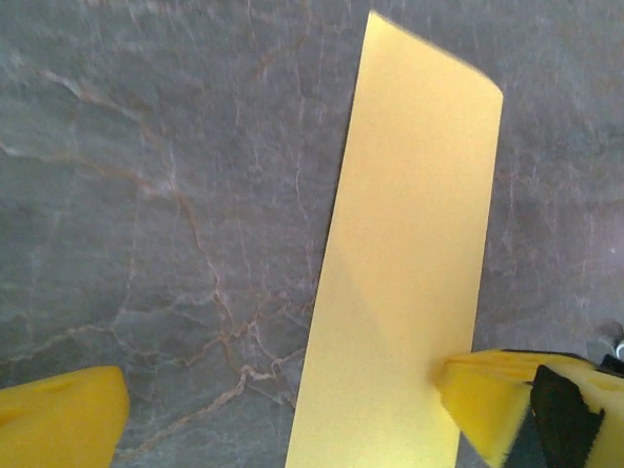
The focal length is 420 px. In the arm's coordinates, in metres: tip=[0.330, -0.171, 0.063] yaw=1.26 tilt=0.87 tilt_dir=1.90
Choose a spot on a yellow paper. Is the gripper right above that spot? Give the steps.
Yellow paper: pixel (394, 311)
Where the gripper would land: (216, 346)
Offset right in the image ≈ 0.082 m
Offset up in the image ≈ 0.002 m
Image right, in the arm's axes = (cos(yaw), sin(yaw)) = (cos(1.26), sin(1.26)) = (0.306, 0.952)
Image up, in the arm's axes = (-sin(yaw), cos(yaw)) = (-0.952, 0.306)
Move = offset right · image right + offset up · image up = 0.082 · (0.306, 0.952) + 0.002 · (-0.952, 0.306) = (0.023, 0.079) m
Goal = tip + move = (0.330, -0.171) + (0.023, 0.079) = (0.353, -0.092) m
Distance to move = √(0.023² + 0.079²) = 0.082 m
Lined up (within 0.02 m)? 0.082 ≥ 0.02, so no
